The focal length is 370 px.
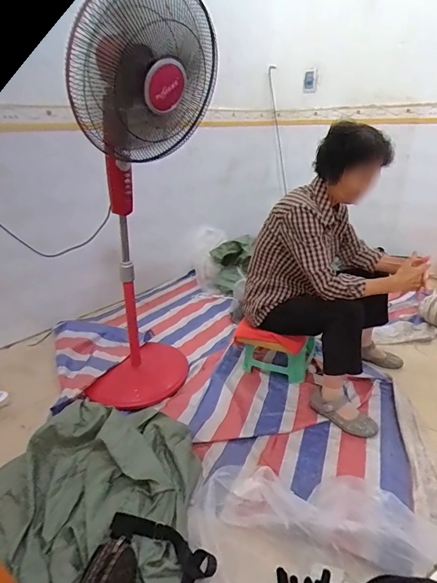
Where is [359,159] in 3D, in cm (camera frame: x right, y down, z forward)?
(42.4, -39.7, 108.5)

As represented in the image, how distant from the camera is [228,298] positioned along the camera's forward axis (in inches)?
85.25

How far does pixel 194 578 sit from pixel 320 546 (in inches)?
11.80

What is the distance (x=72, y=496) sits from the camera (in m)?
1.04

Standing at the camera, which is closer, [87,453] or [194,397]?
[87,453]

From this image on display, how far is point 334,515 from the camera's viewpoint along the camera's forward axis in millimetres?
893

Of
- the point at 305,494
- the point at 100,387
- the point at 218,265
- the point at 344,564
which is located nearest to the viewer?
the point at 344,564

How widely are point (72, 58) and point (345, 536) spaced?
1171mm

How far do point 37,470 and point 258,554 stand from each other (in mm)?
656

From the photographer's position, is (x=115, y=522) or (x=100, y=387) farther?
(x=100, y=387)

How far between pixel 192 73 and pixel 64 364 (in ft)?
4.30

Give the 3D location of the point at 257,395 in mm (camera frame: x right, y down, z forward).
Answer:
(147, 389, 1383)

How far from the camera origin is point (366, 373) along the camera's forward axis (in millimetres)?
1422

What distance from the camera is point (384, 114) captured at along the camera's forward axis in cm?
221.4

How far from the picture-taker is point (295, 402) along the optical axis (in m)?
1.34

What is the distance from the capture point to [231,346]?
1.62 meters

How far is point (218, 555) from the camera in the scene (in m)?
0.88

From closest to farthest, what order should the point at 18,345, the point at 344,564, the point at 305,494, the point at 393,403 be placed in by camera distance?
the point at 344,564, the point at 305,494, the point at 393,403, the point at 18,345

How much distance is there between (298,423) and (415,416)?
0.40m

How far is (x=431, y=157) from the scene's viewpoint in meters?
2.17

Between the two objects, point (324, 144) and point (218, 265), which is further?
point (218, 265)

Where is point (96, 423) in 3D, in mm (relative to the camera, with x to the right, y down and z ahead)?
(-375, 405, 1160)

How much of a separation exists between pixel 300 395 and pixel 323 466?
0.30 meters
